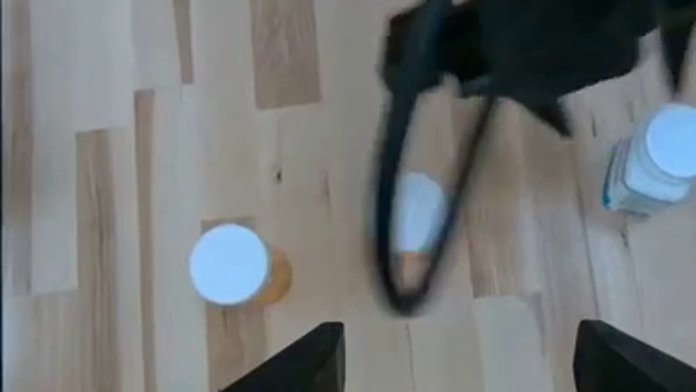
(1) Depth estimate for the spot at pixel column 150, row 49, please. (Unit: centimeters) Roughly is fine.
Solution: 45 centimeters
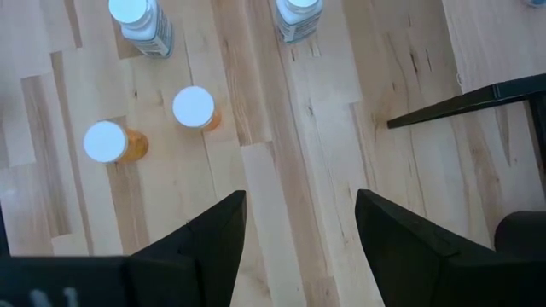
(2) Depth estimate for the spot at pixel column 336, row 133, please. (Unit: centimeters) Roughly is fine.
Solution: 37 centimeters
